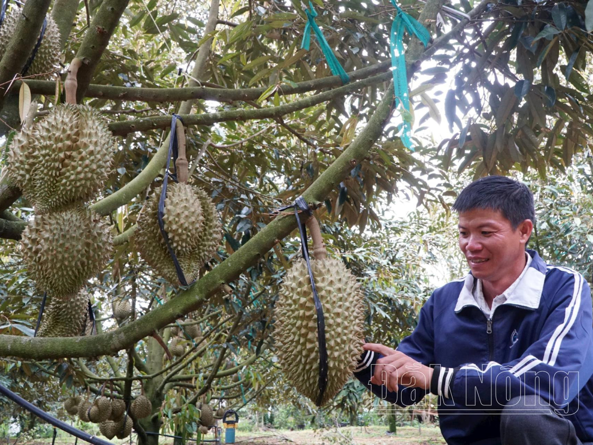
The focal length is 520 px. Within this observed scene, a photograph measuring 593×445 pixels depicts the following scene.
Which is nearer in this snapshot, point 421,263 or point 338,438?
point 421,263

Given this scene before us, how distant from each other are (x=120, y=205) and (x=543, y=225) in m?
4.52

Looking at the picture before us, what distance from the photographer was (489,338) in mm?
1500

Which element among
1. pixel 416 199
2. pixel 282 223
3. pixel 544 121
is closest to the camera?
pixel 282 223

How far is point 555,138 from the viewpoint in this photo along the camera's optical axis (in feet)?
7.42

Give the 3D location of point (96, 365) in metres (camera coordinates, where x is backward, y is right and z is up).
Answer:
(-6.85, -2.62, -1.86)

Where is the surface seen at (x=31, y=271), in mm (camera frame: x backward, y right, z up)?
(-1214, -614, -112)

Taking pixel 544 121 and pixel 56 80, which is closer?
pixel 56 80

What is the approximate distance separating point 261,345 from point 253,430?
50.8 ft

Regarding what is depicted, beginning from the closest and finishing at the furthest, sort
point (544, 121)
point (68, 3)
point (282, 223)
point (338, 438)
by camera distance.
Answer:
1. point (282, 223)
2. point (68, 3)
3. point (544, 121)
4. point (338, 438)

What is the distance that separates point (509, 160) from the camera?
2295mm

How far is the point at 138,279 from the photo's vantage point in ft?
15.6

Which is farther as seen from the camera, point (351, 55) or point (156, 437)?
point (156, 437)

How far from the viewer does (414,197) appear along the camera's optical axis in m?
2.95

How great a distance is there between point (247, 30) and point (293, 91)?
0.63 m

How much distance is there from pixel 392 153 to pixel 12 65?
162 cm

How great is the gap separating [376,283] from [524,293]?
2.59 meters

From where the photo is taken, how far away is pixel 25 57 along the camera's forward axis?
1.18 meters

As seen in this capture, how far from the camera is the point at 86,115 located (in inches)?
45.7

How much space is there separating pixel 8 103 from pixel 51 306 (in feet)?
2.15

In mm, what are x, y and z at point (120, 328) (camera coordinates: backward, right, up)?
(-1015, -342, -206)

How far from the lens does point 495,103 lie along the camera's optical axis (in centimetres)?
208

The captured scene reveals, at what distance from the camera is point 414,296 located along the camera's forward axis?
431 cm
